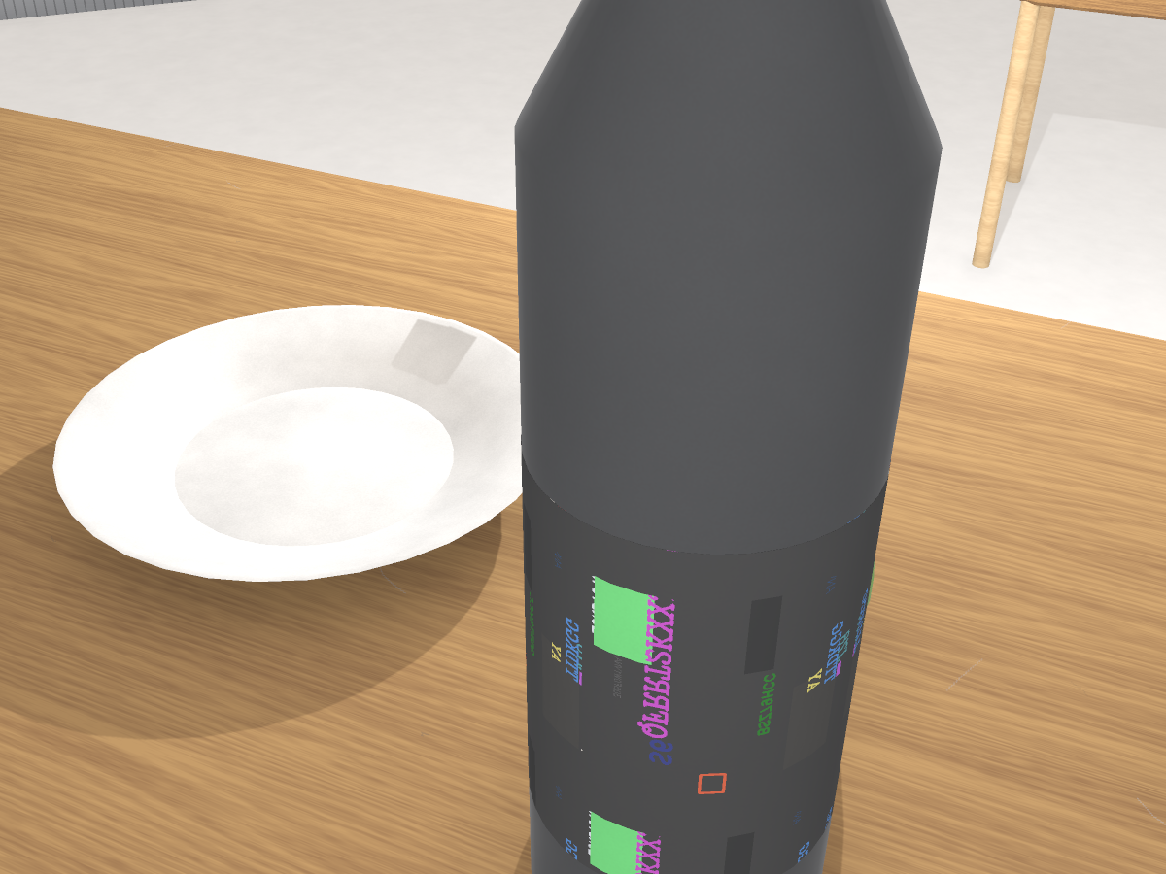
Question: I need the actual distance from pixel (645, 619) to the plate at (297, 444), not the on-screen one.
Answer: 0.32 metres

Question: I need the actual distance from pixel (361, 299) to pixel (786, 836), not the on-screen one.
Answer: 0.43 metres

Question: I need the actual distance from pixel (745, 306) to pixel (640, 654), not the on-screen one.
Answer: 0.09 metres

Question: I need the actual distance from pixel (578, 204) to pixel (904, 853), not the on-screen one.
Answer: 0.25 metres

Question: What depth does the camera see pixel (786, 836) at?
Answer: 0.35 metres

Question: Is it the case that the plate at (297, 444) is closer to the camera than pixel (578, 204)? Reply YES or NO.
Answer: NO

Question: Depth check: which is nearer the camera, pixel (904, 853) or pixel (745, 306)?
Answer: pixel (745, 306)

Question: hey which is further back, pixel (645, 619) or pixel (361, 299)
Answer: pixel (361, 299)

